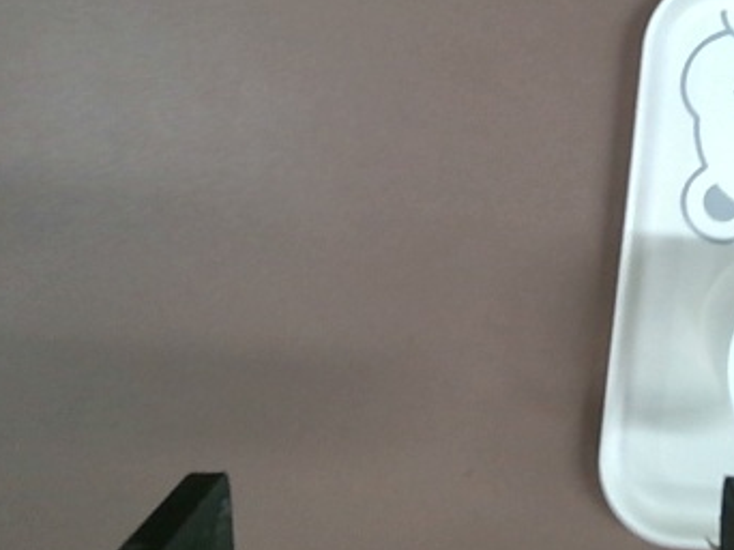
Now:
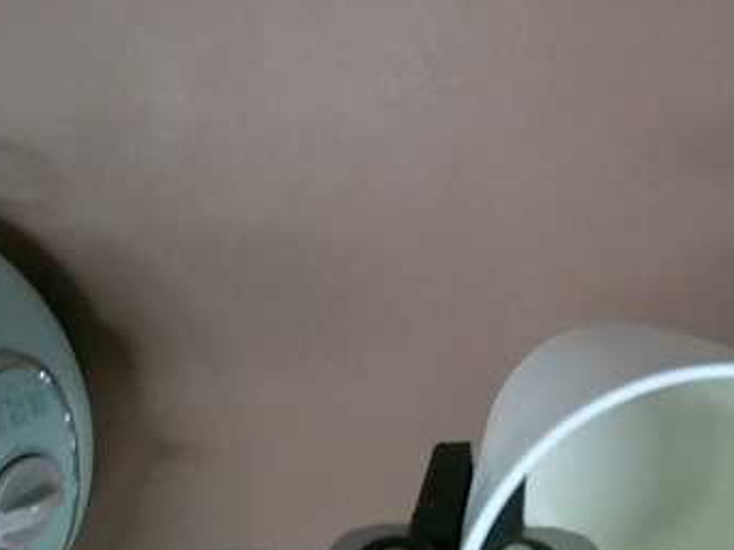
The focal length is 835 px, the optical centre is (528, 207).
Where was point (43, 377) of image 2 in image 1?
out of view
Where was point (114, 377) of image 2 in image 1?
out of view
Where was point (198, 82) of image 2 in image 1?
out of view
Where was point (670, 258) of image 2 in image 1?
out of view
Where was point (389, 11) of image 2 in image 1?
out of view
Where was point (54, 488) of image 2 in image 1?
out of view
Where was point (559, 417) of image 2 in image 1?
moved
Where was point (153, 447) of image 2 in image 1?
out of view
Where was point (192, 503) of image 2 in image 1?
out of view
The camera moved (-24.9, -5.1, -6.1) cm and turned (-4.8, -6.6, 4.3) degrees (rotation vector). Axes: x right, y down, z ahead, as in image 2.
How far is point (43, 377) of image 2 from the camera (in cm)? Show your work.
Match in image 1: out of view, so can't triangulate
Depth by eye ≈ 38.6 cm
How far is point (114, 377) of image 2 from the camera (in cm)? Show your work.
Match in image 1: out of view, so can't triangulate
Depth by eye ≈ 44.2 cm
